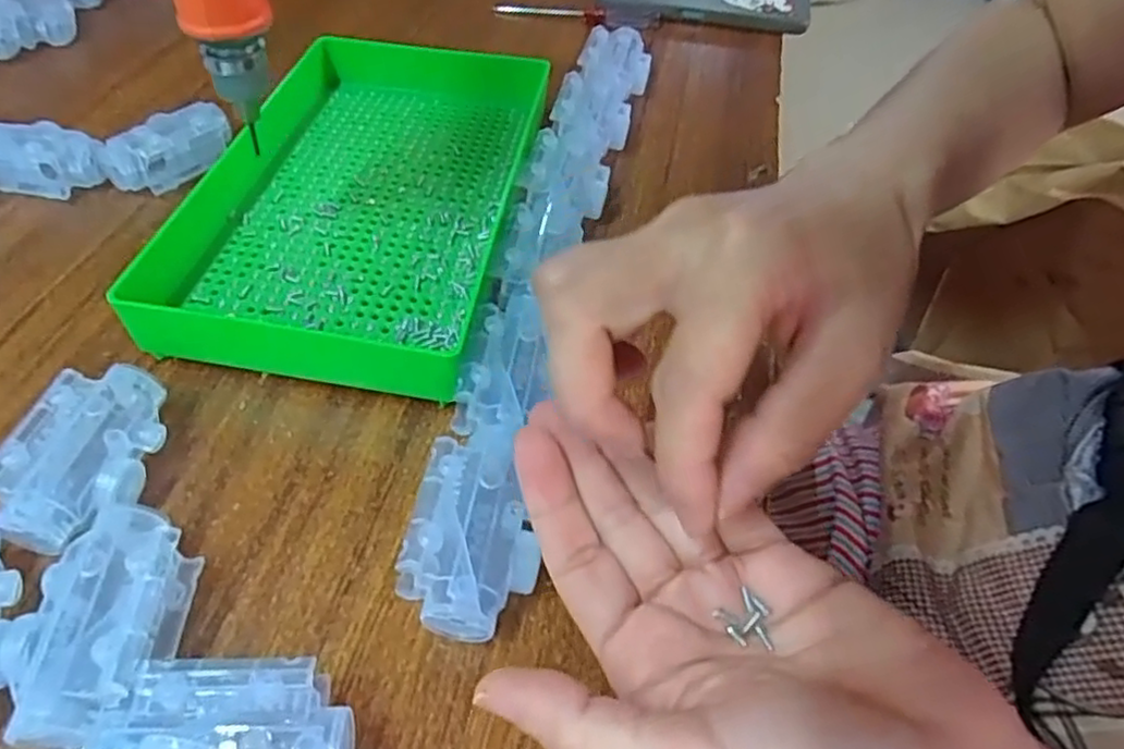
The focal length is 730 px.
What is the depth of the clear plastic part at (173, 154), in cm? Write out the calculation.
Opposite edges: (106, 177), (229, 124)
True size ~ 7.6 cm
Size in pixels = sqrt((229 - 106)**2 + (177 - 124)**2) = 134 px
Depth = focal length * true size / size in pixels = 730 * 7.6 / 134 = 41.4 cm
